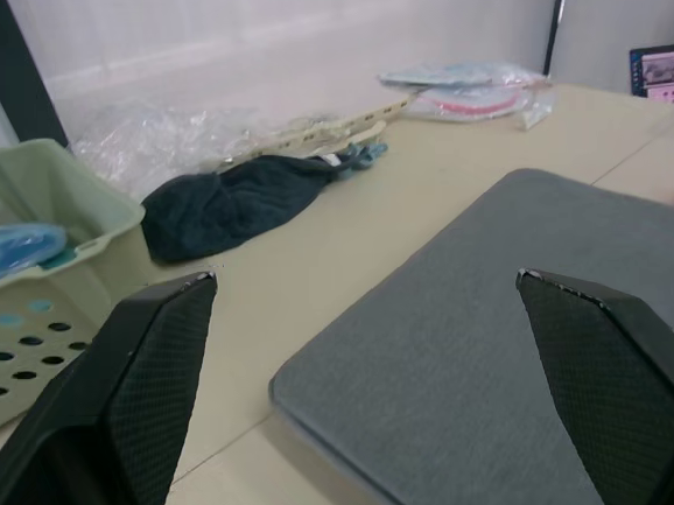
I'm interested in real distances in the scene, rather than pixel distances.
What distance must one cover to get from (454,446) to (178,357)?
8.77 inches

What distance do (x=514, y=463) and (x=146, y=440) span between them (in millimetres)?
234

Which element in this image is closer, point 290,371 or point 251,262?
point 290,371

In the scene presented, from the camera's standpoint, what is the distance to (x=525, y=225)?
1.452 feet

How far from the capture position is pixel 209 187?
1.605 ft

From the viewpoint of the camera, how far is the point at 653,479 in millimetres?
64

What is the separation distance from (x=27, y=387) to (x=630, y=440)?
1.126 ft

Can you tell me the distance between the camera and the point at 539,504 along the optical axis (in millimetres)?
227

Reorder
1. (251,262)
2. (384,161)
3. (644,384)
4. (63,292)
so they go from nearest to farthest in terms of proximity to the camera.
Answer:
(644,384) → (63,292) → (251,262) → (384,161)

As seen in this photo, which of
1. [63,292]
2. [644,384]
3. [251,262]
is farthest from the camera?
[251,262]

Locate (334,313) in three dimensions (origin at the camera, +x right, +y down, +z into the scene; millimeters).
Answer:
(-2, 52, 399)

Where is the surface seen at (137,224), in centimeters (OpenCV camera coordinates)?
(-13.9, -2.0, 31.9)

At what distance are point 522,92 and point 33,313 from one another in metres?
0.768

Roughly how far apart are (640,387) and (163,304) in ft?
0.238

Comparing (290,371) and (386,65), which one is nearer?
(290,371)

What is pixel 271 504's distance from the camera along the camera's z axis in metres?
0.286

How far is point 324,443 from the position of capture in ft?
0.918

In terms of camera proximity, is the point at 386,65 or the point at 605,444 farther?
the point at 386,65

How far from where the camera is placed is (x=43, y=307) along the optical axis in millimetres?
284

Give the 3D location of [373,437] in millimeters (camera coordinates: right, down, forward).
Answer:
(22, 111, 275)

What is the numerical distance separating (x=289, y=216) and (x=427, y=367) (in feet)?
0.877

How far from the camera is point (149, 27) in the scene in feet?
2.034

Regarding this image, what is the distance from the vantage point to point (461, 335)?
329 mm
